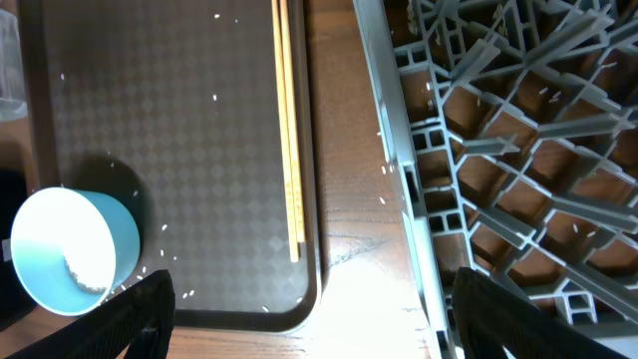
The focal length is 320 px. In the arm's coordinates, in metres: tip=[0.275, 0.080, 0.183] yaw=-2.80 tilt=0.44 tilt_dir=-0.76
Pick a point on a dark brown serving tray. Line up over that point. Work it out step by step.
Dark brown serving tray: pixel (134, 61)
Where the gripper would land: (363, 209)
Error right in the picture ≈ -0.227 m
Error up in the picture ≈ 0.139 m
Picture right, in the arm's axes = (cos(yaw), sin(yaw)) = (cos(-2.80), sin(-2.80)) = (-0.942, -0.335)
Picture up, in the arm's axes = (-sin(yaw), cos(yaw)) = (0.335, -0.942)
Move = error right · picture right + error up · picture up = -0.227 · (-0.942, -0.335) + 0.139 · (0.335, -0.942) = (0.260, -0.055) m
Target = tip + move = (0.275, 0.080) + (0.260, -0.055) = (0.535, 0.025) m
Distance to move = √(0.260² + (-0.055)²) = 0.266 m
Lined up before moving (within 0.02 m)? 0.266 ≥ 0.02, so no
